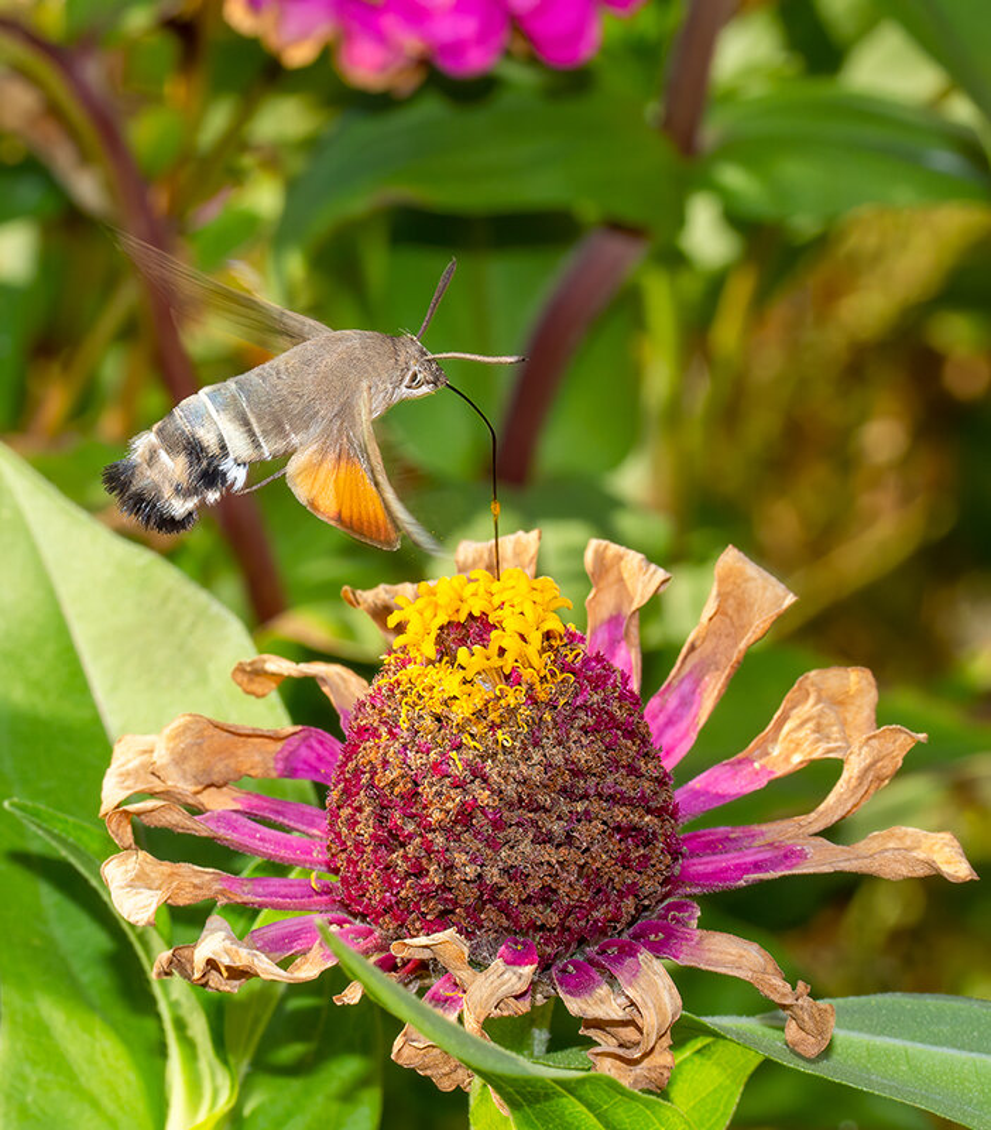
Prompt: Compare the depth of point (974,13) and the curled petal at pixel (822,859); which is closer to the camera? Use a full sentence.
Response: Looking at point (974,13) and the curled petal at pixel (822,859), the camera sits closer to the curled petal at pixel (822,859).

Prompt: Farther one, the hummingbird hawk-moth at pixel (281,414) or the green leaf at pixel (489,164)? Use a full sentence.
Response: From the camera's viewpoint, the farther of the hummingbird hawk-moth at pixel (281,414) and the green leaf at pixel (489,164) is the green leaf.

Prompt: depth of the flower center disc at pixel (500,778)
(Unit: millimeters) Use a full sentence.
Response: The flower center disc at pixel (500,778) has a depth from the camera of 157 millimeters.

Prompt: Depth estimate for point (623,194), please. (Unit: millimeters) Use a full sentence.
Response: The camera sees point (623,194) at a depth of 246 millimeters.

